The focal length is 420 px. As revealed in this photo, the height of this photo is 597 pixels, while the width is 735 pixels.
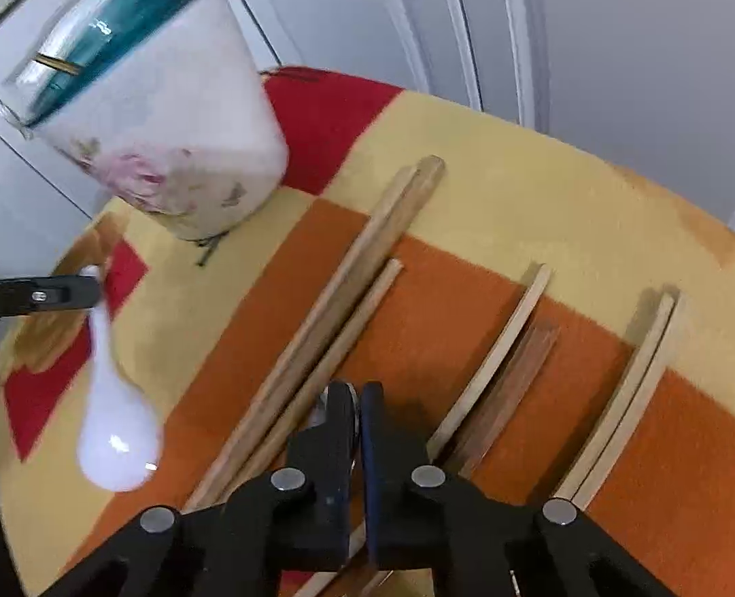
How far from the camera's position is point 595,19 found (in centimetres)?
27.5

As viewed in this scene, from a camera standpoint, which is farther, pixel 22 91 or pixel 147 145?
pixel 22 91

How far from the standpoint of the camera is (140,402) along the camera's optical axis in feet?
0.583

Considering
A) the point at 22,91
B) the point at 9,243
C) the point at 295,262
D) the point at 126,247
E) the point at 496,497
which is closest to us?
the point at 496,497

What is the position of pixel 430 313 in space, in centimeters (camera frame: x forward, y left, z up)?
(15.5, -2.4, -0.6)

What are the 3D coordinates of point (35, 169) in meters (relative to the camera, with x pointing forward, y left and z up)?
(0.491, 0.529, 0.205)

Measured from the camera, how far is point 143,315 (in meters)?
0.205

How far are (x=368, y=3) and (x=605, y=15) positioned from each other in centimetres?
31.0

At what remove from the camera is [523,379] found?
131 mm

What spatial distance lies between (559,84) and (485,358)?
383mm

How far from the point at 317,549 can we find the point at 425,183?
0.512ft

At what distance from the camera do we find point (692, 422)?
0.342 ft

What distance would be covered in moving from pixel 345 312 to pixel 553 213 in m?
0.093

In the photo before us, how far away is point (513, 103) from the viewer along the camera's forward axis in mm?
449

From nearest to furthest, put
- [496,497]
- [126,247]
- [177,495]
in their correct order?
[496,497], [177,495], [126,247]

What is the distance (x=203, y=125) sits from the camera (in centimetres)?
16.0

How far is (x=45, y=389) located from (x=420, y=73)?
55.5 cm

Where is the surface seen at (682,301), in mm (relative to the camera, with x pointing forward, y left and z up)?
(122, -116, -2)

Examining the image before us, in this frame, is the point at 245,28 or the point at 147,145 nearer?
the point at 147,145

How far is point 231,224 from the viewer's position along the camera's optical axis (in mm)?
212

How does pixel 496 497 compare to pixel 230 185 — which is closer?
pixel 496 497

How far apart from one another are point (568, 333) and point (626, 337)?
0.022 m

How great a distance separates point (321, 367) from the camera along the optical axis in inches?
6.08
